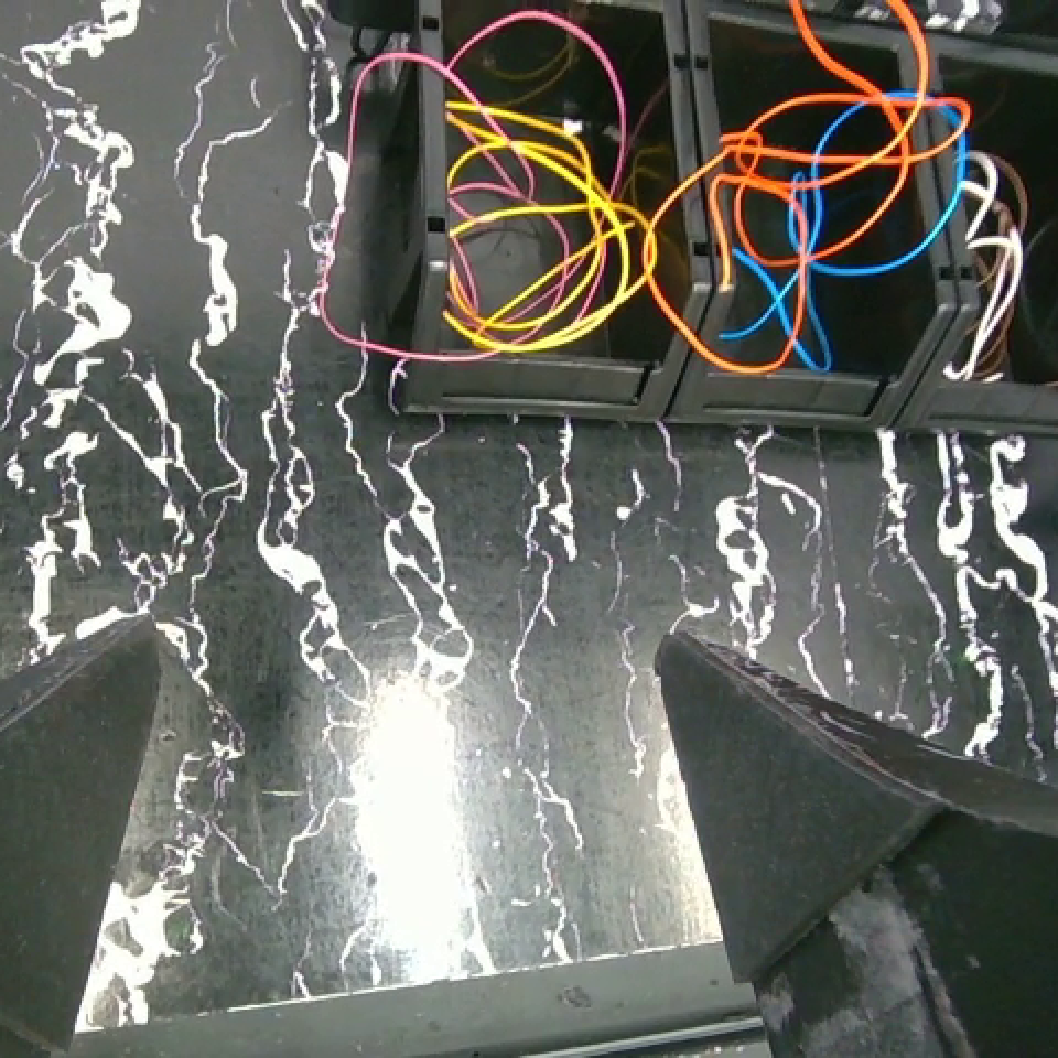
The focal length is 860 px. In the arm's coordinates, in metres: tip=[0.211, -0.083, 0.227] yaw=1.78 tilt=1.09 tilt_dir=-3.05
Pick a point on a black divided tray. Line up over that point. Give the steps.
Black divided tray: at (622, 369)
Going straight down, the gripper lands at: (303, 689)
Offset right in the image: about 0.127 m
Offset up in the image: about 0.137 m
Image right, in the arm's axes = (cos(yaw), sin(yaw)) = (cos(1.78), sin(1.78)) = (-0.208, 0.978)
Image up, in the arm's axes = (-sin(yaw), cos(yaw)) = (-0.978, -0.208)
Move = offset right * image right + offset up * image up = 0.127 * (-0.208, 0.978) + 0.137 * (-0.978, -0.208) = (-0.160, 0.096) m
Target = tip + move = (0.211, -0.083) + (-0.160, 0.096) = (0.051, 0.013) m
Length of the move = sqrt((-0.160)^2 + 0.096^2) = 0.187 m
Lined up before moving (within 0.02 m)? 0.187 >= 0.02, so no
